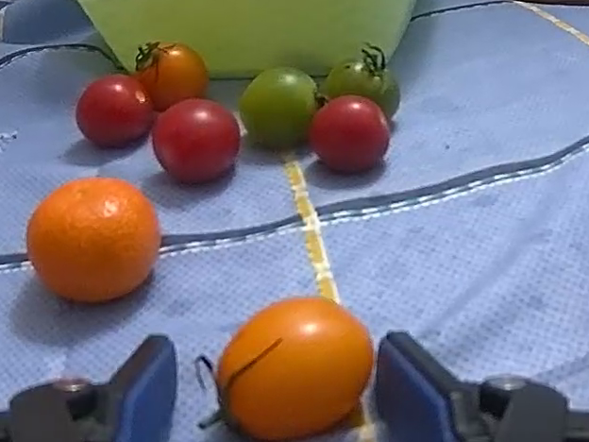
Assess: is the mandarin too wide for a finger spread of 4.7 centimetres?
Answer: no
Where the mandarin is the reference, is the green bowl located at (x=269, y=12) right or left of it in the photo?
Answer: right
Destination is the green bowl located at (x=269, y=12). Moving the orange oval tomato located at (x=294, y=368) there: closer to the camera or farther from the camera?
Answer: farther
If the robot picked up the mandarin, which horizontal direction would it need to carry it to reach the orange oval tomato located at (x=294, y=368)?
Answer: right
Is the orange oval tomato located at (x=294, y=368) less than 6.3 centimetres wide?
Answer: yes
